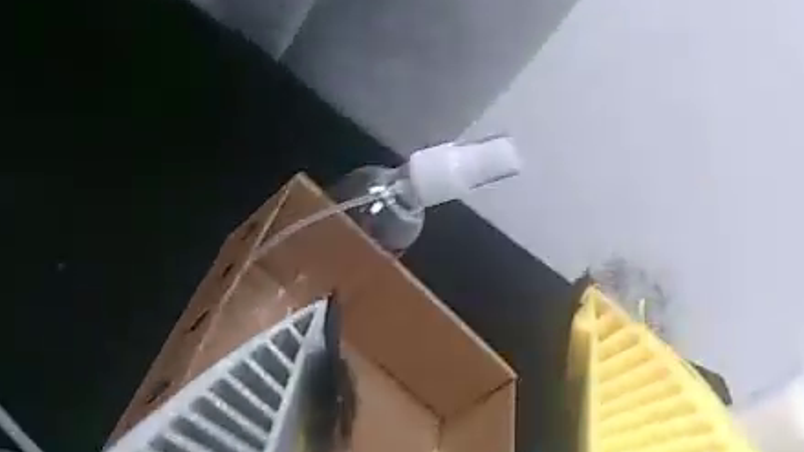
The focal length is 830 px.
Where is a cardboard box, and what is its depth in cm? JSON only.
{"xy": [436, 387], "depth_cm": 42.0}
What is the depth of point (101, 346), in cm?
30.6
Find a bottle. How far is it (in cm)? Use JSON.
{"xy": [444, 172], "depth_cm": 32.4}
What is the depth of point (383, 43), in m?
0.521
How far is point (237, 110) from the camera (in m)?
0.451
